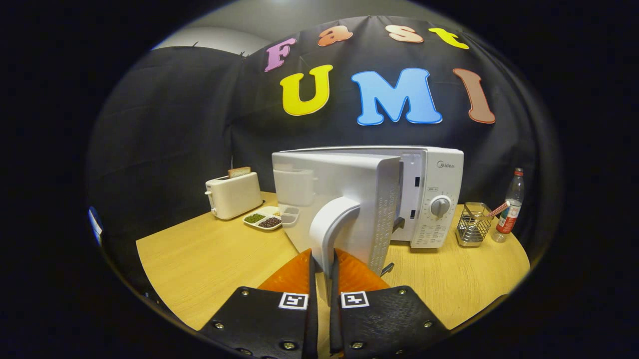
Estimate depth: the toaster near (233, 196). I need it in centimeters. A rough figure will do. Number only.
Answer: 54
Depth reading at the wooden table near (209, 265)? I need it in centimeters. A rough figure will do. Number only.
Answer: 27
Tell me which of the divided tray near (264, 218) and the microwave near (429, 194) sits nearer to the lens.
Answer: microwave
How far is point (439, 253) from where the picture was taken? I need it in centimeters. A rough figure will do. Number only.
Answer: 27
